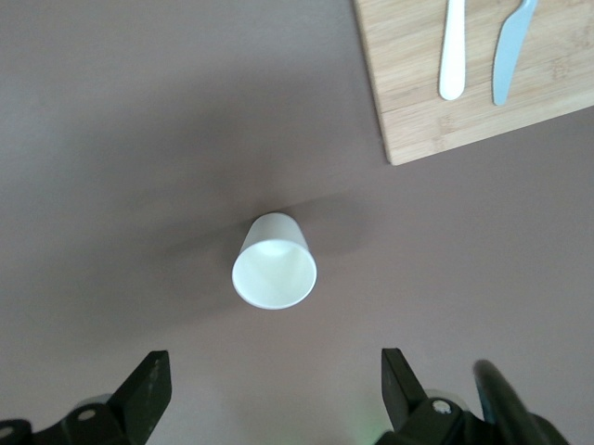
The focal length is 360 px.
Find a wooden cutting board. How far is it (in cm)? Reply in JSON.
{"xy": [423, 124], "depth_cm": 34.3}
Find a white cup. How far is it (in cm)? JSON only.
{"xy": [275, 271], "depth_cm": 38.3}
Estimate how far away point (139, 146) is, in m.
0.352
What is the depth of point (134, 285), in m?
0.420
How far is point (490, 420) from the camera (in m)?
0.101
